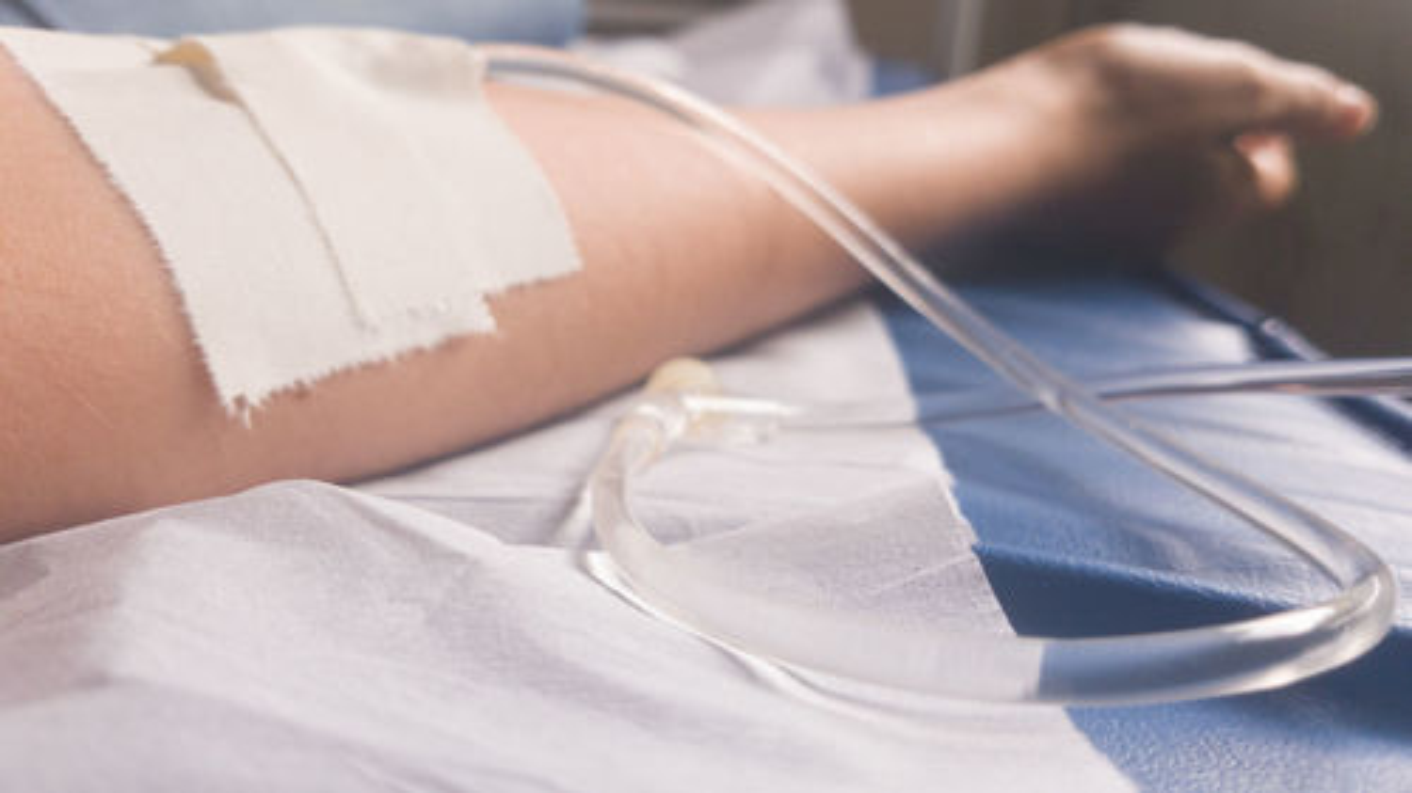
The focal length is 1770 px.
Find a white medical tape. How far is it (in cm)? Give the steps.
Location: (396, 162)
Edge pixels: (224, 35), (543, 277)
Size in pixels = sqrt((543 - 224)^2 + (277 - 35)^2) = 400 px
Physical size: about 7.5 cm
Depth = focal length * physical size / size in pixels = 1770 * 7.5 / 400 = 33.2 cm
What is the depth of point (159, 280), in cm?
29.9
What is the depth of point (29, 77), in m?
0.304
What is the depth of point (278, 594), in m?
0.273
